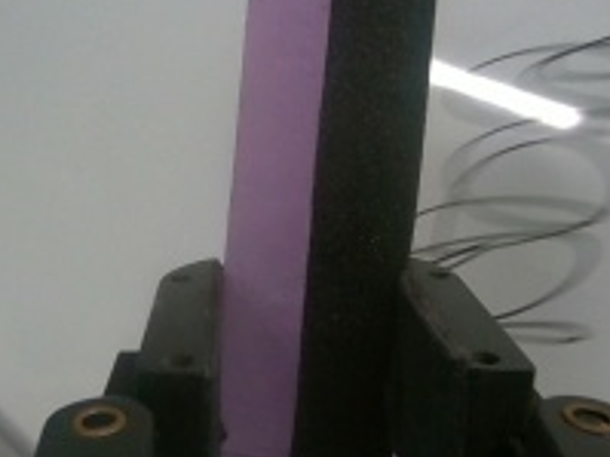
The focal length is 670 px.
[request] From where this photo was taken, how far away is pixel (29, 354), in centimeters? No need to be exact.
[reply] around 27 cm
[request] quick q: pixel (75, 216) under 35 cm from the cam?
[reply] yep
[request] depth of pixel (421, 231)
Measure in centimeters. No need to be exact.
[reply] around 21 cm
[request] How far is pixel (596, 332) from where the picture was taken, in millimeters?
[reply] around 181 mm
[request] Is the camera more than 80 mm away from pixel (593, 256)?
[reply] yep
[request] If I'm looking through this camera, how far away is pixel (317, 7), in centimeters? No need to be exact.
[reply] around 10 cm
